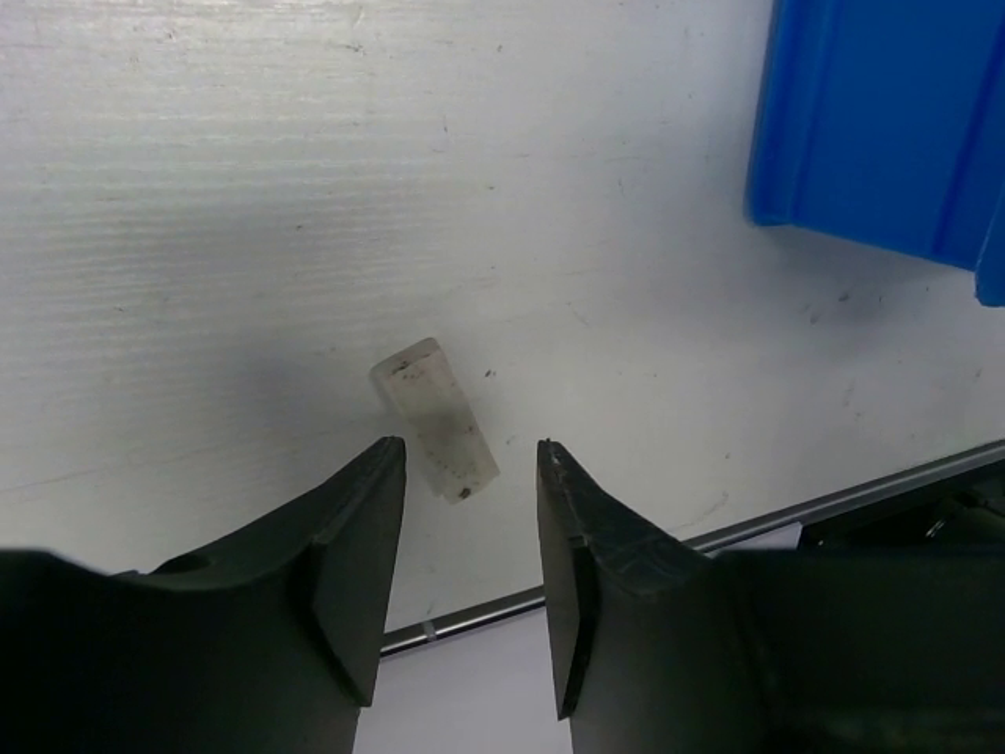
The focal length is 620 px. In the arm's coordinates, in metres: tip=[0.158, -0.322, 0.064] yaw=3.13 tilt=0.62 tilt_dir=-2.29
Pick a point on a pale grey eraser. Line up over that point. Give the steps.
Pale grey eraser: at (435, 418)
Spot straight below the gripper: (415, 387)
Error right in the image ≈ 0.006 m
Error up in the image ≈ -0.011 m
Image right, in the arm's axes = (cos(yaw), sin(yaw)) = (cos(3.13), sin(3.13)) = (-1.000, 0.012)
Image up, in the arm's axes = (-sin(yaw), cos(yaw)) = (-0.012, -1.000)
Move = error right · image right + error up · image up = 0.006 · (-1.000, 0.012) + (-0.011) · (-0.012, -1.000) = (-0.006, 0.011) m
New position = tip + move = (0.158, -0.322) + (-0.006, 0.011) = (0.152, -0.311) m
Length of the move = √((-0.006)² + 0.011²) = 0.013 m
Lined up before the move (within 0.02 m)? 0.013 < 0.02, so yes
